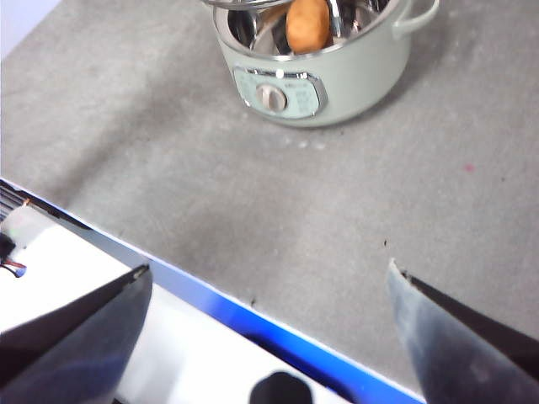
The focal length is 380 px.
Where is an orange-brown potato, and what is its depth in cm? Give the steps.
Position in the image: (307, 17)
Opposite edges: (286, 26), (328, 26)
Span in the image = 328 - 286 = 42 px
Actual span ≈ 5.5 cm
Distance from the camera = focal length · actual span / span in the image = 380 · 5.5 / 42 = 49.8 cm
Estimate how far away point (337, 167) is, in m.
0.480
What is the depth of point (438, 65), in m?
0.514
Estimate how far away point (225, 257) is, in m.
0.459
